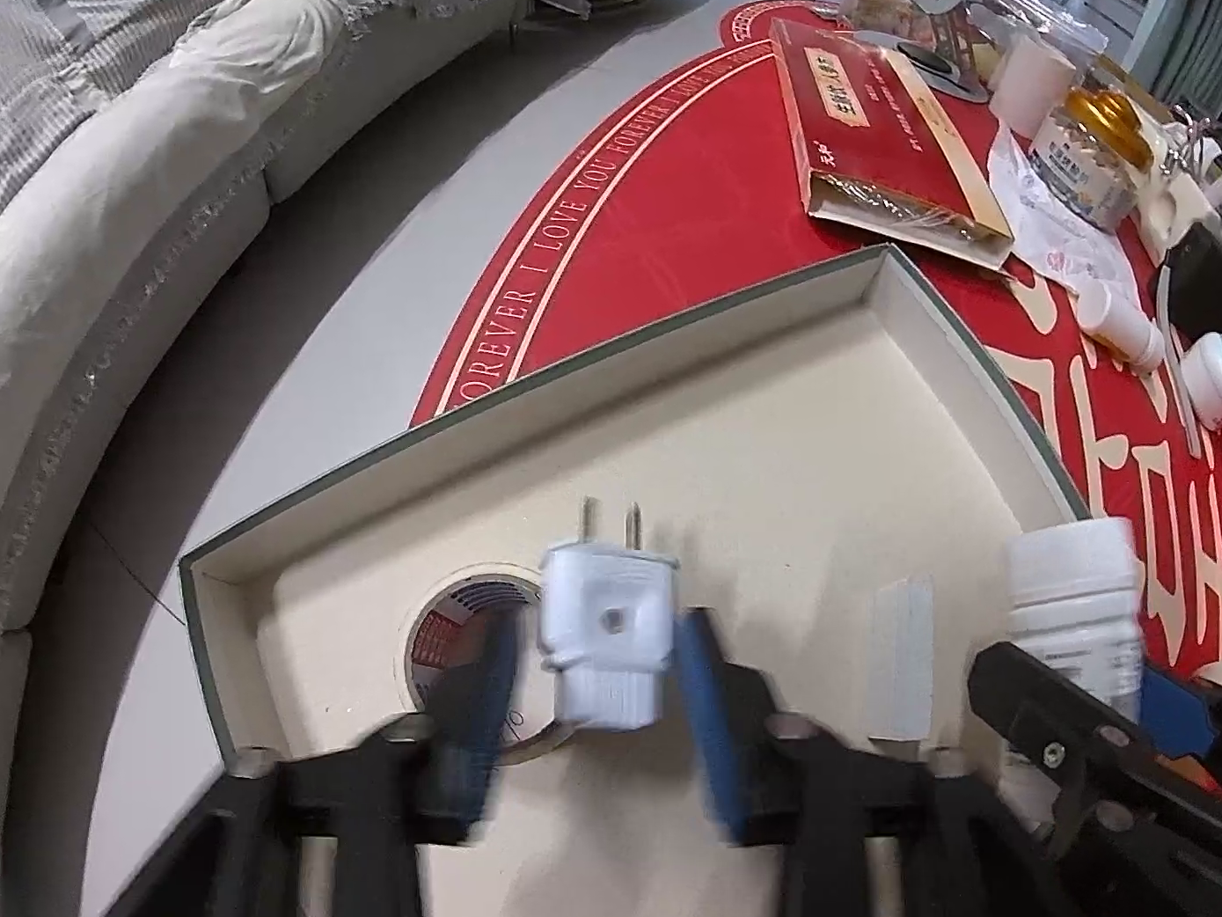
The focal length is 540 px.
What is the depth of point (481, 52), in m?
1.088
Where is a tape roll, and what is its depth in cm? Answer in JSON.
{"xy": [439, 638], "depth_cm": 13.7}
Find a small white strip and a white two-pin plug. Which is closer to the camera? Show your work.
Small white strip: at (902, 654), depth ≈ 13.6 cm
White two-pin plug: at (607, 636), depth ≈ 11.0 cm
Depths: 11.0 < 13.6
Answer: white two-pin plug
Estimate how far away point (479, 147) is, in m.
0.909
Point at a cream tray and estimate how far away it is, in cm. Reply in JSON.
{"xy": [787, 451], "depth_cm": 18.1}
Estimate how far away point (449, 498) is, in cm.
17.6
